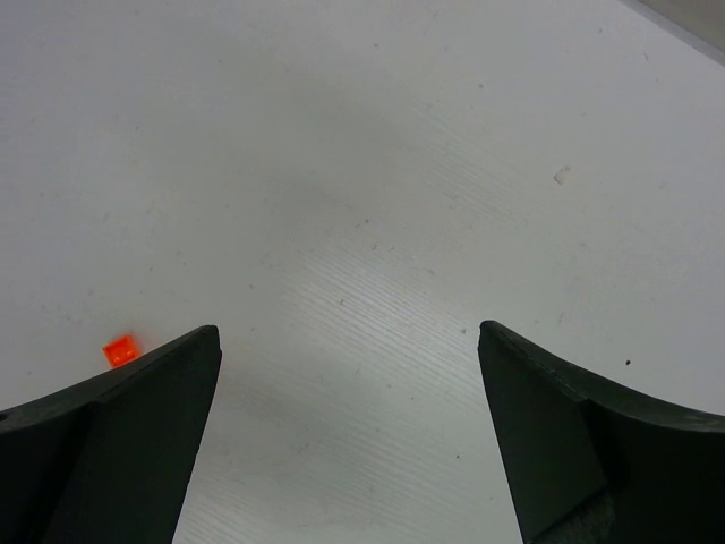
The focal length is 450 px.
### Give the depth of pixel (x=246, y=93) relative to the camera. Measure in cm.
31.4 cm

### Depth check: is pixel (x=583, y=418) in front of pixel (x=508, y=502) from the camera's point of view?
Yes

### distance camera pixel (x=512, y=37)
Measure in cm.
35.9 cm

